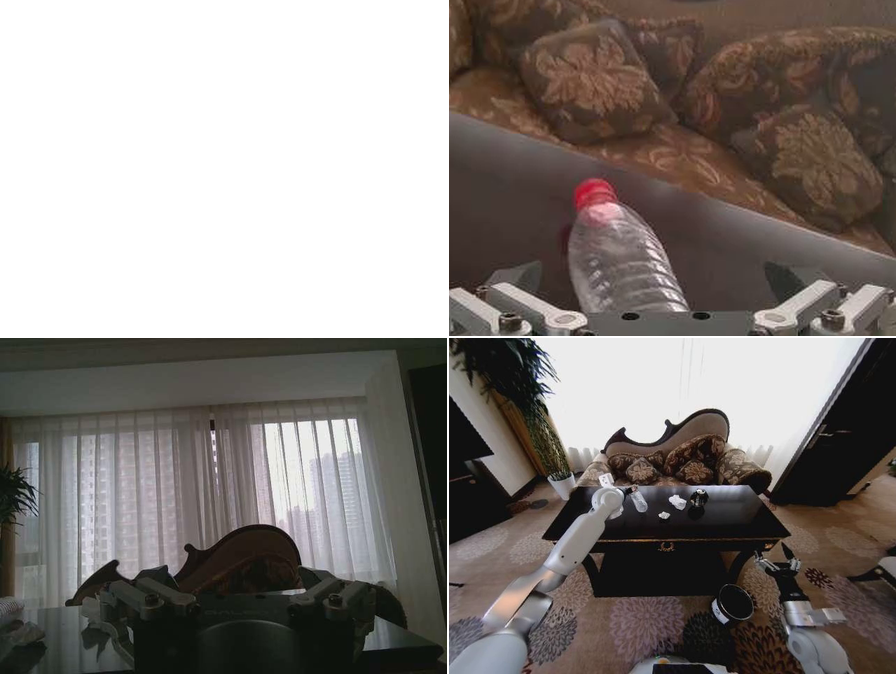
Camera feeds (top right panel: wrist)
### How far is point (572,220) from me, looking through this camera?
391 millimeters.

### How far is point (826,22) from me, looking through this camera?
1550 millimeters.

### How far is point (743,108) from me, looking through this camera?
1429 millimeters.

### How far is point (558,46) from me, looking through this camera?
1281 millimeters.

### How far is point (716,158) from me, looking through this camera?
1376 millimeters.

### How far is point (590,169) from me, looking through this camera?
456 millimeters.

